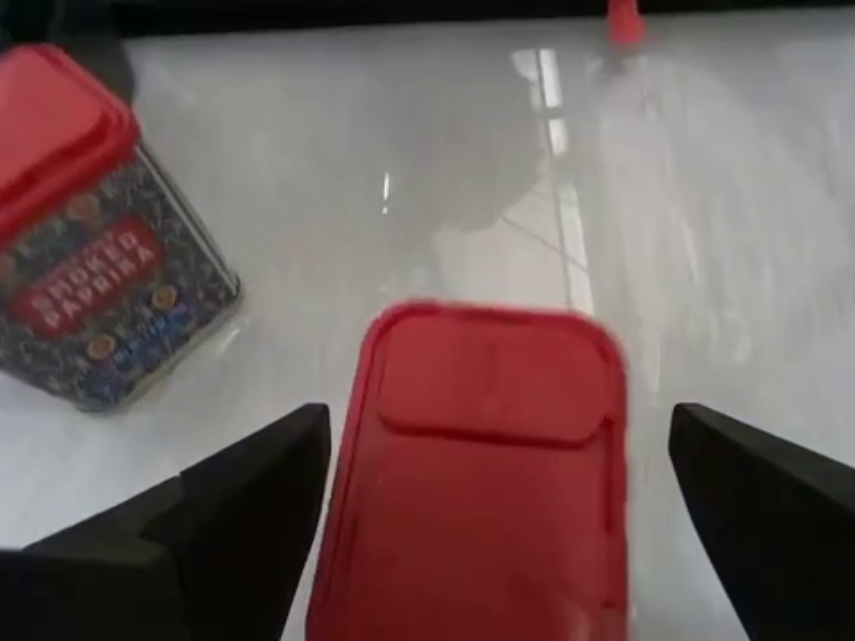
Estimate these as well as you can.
the red spice container located at x=47, y=257 left/right of gripper ... left
tool tip to the red spice container located at x=47, y=257 along axis (cm) ... 4
Cam view up-or-down from the gripper's centerline for the red spice container located at x=47, y=257 ... up
fingertips to the red lid located at x=474, y=552 (cm) ... 3
